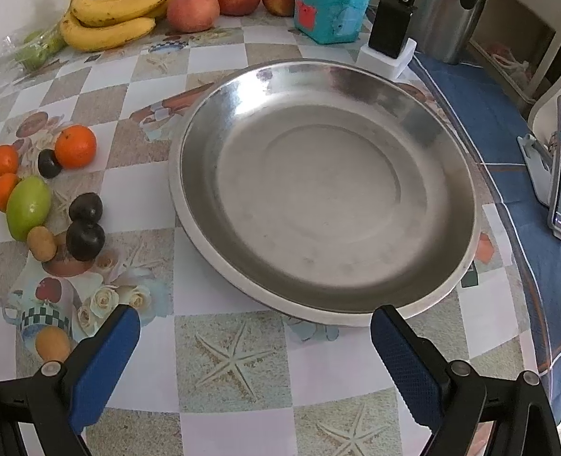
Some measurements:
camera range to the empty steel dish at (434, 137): 22.6 cm
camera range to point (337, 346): 16.5 cm
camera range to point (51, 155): 19.0 cm
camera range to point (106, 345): 7.4 cm
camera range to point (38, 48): 25.8 cm
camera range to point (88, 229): 16.2 cm
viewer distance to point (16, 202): 15.3 cm
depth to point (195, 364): 15.3 cm
